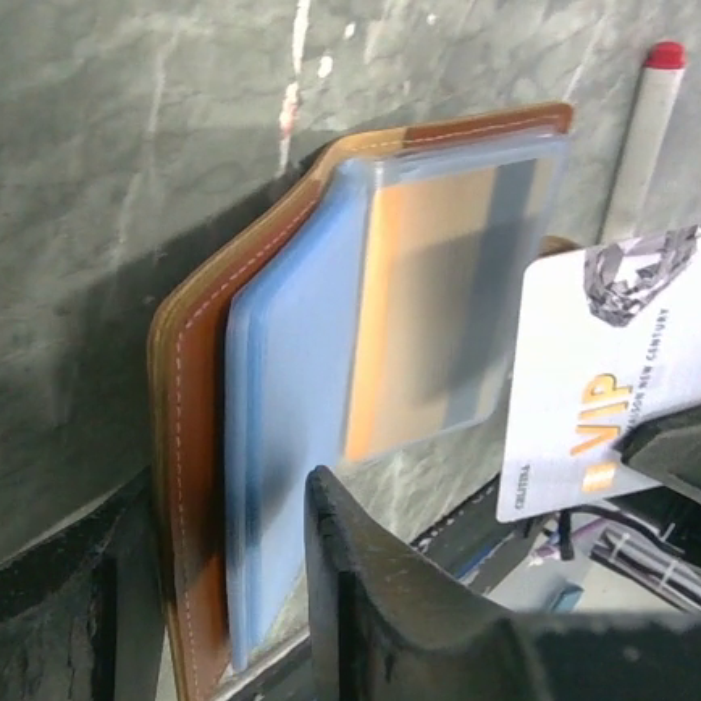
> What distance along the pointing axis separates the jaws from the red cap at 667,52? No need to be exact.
18 cm
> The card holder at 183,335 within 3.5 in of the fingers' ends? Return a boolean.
true
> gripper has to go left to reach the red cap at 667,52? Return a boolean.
false
